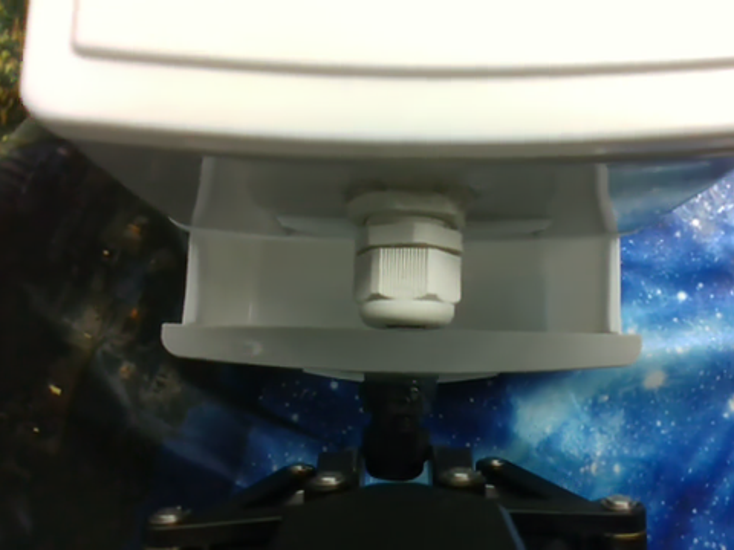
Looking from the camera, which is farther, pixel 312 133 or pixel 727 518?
pixel 727 518

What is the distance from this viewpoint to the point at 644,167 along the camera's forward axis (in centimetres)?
16.8

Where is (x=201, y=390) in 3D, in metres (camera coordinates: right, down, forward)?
(-0.081, 0.056, 0.343)

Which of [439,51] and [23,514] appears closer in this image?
[439,51]

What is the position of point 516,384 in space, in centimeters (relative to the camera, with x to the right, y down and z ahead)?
(7.3, 5.4, 33.5)

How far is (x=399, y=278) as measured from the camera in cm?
18.0

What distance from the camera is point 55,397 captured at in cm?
34.5

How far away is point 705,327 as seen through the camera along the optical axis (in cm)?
33.3

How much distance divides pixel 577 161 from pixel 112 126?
10.7 centimetres

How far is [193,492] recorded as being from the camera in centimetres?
33.5

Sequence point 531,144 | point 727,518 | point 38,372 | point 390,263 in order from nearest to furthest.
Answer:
1. point 531,144
2. point 390,263
3. point 727,518
4. point 38,372

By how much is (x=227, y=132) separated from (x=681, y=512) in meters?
0.284

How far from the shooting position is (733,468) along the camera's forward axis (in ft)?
1.061

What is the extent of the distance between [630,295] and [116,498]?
267mm

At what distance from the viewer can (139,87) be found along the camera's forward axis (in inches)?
6.19

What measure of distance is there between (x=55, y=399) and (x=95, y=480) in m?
0.044

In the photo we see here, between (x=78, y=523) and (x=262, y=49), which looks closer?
(x=262, y=49)

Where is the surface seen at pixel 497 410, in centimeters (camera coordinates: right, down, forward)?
(6.4, 6.6, 33.3)

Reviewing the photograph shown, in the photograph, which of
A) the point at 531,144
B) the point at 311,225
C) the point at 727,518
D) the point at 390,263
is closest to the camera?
the point at 531,144

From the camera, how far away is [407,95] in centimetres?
15.4

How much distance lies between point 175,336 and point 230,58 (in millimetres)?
127

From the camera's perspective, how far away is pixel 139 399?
344 mm

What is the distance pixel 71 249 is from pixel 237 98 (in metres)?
0.231
